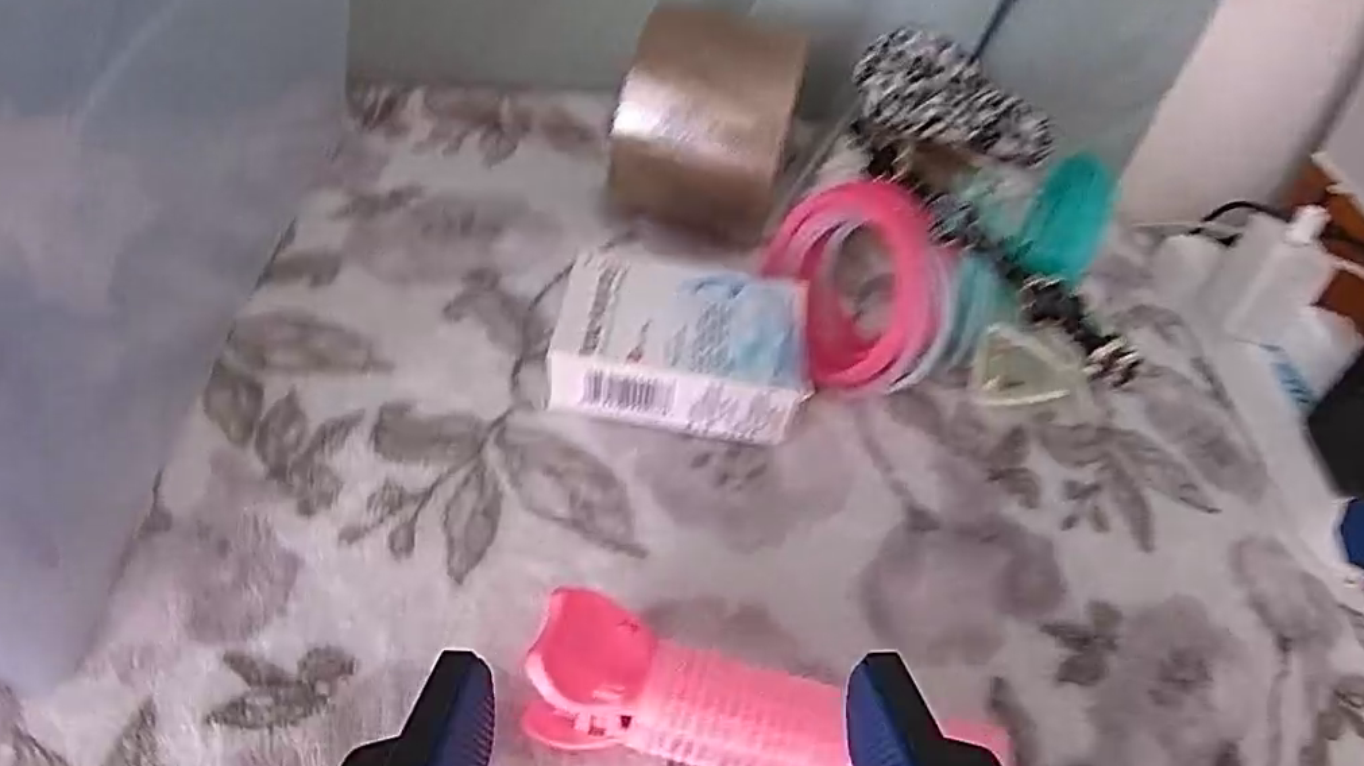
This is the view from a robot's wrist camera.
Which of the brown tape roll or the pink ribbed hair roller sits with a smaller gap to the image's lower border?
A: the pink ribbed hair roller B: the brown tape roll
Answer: A: the pink ribbed hair roller
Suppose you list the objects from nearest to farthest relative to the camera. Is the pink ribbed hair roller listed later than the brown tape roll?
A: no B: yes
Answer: A: no
